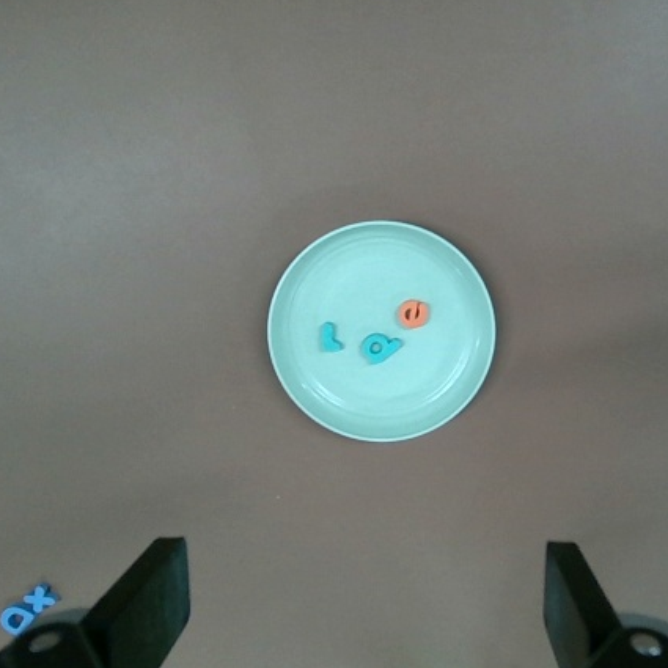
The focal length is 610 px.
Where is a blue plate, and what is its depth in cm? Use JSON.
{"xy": [379, 374], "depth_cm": 56.4}
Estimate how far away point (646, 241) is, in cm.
54.5
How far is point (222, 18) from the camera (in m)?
0.49
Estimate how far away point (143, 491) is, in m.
0.59
